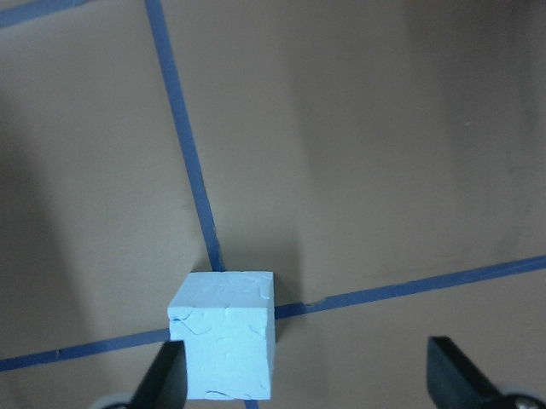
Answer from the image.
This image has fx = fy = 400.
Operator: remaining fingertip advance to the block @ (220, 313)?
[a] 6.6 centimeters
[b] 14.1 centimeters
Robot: [a] 6.6 centimeters
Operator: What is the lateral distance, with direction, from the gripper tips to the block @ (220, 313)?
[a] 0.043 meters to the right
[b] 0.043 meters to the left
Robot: [b] 0.043 meters to the left
